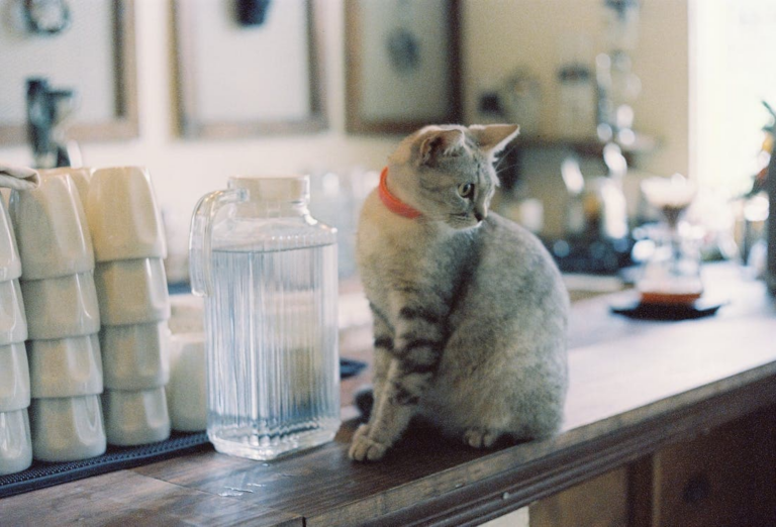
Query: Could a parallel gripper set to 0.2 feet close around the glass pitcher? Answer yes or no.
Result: no
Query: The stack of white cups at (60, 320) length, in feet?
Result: about 0.8 feet
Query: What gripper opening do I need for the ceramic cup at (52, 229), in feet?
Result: about 0.3 feet
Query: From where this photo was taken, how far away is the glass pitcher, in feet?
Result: about 4.1 feet
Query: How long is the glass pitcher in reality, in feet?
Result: about 0.9 feet
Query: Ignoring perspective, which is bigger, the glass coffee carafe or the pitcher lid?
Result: the glass coffee carafe
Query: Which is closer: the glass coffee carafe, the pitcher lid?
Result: the pitcher lid
